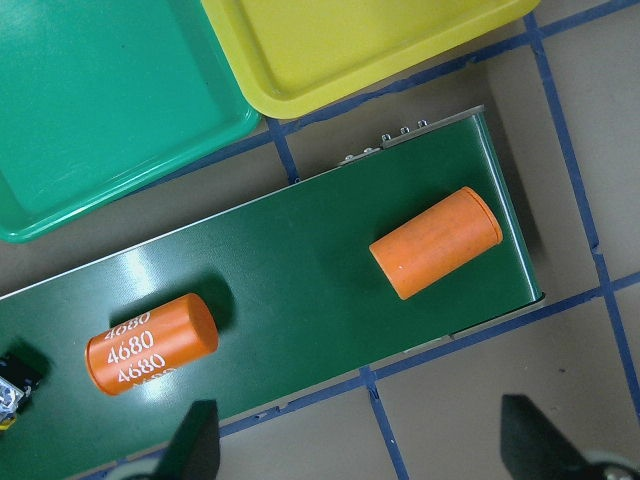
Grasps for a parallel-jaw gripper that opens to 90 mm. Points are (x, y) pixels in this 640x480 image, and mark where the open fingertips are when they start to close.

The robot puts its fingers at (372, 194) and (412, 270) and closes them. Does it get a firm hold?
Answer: No

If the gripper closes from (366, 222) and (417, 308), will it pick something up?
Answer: Yes

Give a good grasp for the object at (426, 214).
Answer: [[410, 202], [455, 281]]

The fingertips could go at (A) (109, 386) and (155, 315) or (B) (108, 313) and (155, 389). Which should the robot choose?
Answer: B

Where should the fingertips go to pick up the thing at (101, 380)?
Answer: [[135, 300], [177, 380]]

